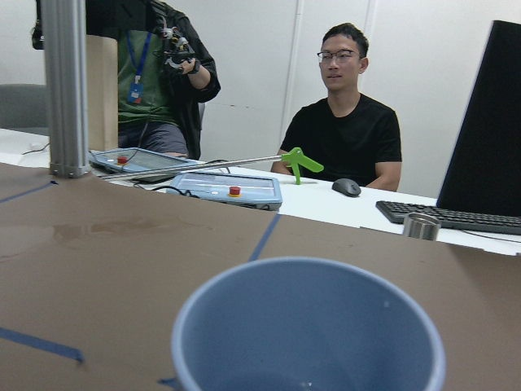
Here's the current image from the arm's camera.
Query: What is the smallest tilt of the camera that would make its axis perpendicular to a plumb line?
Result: approx. 17°
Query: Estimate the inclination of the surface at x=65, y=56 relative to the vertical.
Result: approx. 0°
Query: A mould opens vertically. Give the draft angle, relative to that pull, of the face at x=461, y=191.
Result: approx. 3°
